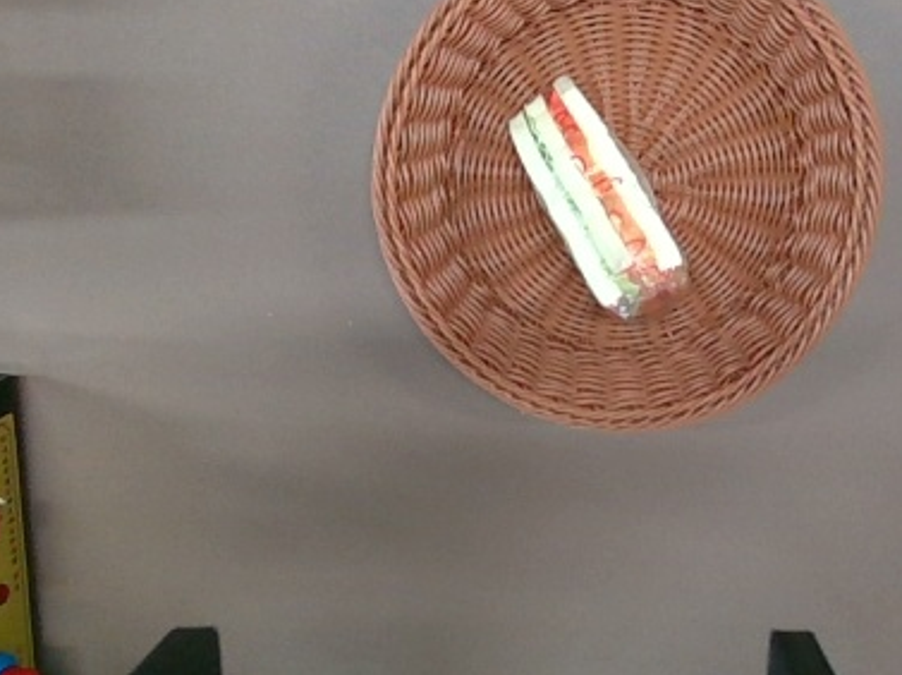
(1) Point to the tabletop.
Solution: (159,384)
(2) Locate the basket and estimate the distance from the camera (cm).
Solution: (759,70), 55.9 cm
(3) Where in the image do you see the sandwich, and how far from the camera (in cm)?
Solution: (596,197), 49.6 cm
